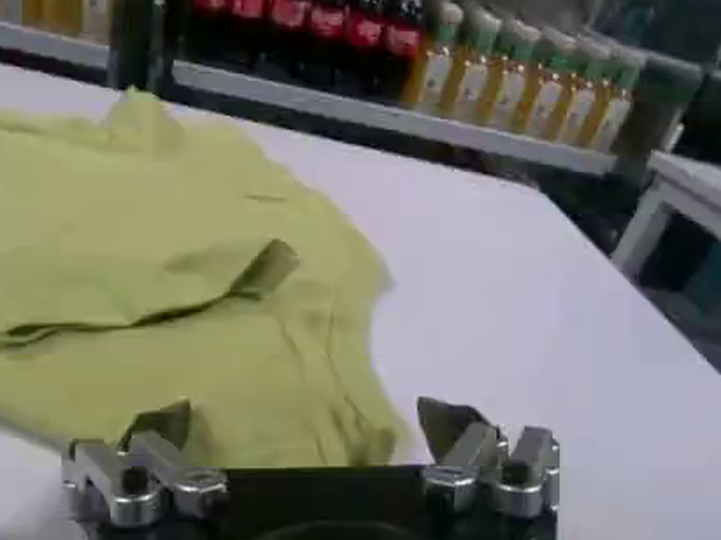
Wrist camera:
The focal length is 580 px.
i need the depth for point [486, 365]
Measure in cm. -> 33.1 cm
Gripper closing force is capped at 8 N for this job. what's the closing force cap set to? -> The cap is 8 N.
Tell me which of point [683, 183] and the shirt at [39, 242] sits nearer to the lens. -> The shirt at [39, 242]
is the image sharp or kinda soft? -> It's fairly soft and a bit blurry, especially in the background.
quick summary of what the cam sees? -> A rumpled yellow-green garment lies on a white table in front of a two-jaw gripper, with rows of bottles on a shelf behind.
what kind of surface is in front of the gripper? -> It's a smooth white tabletop with an angled corner.
